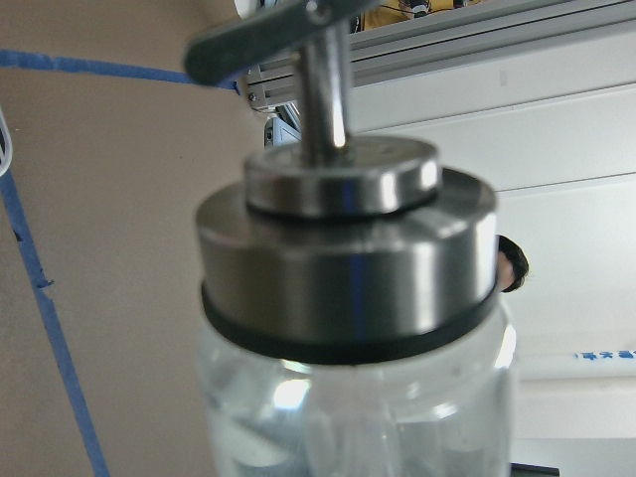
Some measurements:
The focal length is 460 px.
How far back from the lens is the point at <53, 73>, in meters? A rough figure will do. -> 0.29
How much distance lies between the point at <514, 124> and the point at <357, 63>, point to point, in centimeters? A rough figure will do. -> 197
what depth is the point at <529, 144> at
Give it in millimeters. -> 2269
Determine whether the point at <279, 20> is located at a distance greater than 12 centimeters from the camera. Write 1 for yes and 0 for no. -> 1
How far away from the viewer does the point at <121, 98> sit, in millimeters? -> 353
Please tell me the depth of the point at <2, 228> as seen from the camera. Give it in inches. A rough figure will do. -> 10
